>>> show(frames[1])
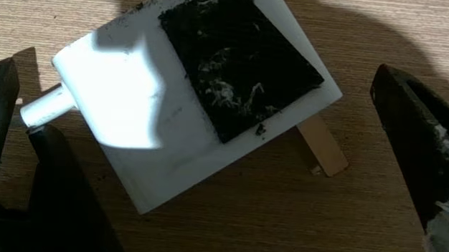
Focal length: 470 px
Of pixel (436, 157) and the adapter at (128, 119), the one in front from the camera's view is pixel (436, 157).
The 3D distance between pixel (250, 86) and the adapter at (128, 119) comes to 2.7cm.
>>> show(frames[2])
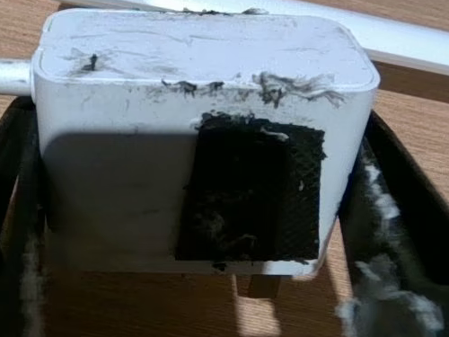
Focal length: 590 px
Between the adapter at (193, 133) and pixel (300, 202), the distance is 2.4cm.
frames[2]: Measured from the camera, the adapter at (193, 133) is 9.9cm away.
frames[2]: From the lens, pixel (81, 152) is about 10.1cm away.
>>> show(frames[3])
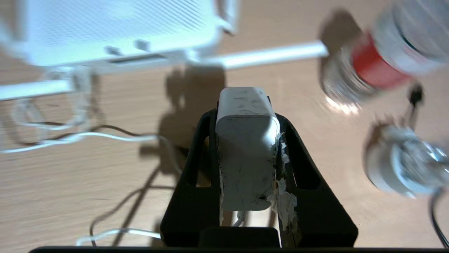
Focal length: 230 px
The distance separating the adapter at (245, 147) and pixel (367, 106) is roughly 23.9cm.
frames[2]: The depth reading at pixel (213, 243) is 11.4cm.
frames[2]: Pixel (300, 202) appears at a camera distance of 10.8cm.
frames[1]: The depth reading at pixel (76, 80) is 10.1cm.
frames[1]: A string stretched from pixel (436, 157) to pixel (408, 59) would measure 7.0cm.
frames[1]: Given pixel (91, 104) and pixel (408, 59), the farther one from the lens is pixel (408, 59).
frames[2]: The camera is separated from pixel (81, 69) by 9.4cm.
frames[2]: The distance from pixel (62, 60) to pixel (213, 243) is 4.5cm.
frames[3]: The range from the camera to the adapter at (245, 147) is 10.5cm.
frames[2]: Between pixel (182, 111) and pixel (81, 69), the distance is 1.8cm.
